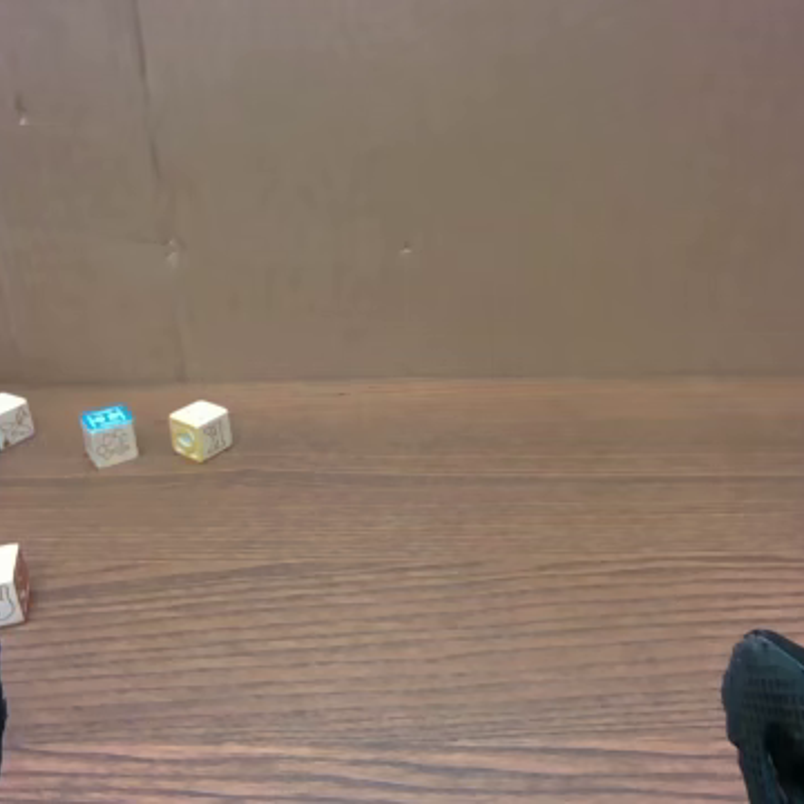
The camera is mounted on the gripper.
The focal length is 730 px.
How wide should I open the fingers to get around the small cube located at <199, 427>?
My estimate is 0.041 m.
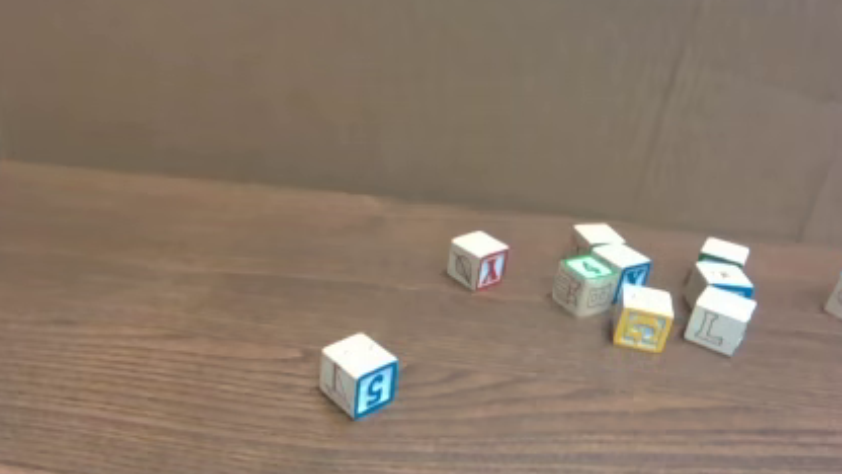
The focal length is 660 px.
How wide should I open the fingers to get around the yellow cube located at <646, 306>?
My estimate is 0.033 m.
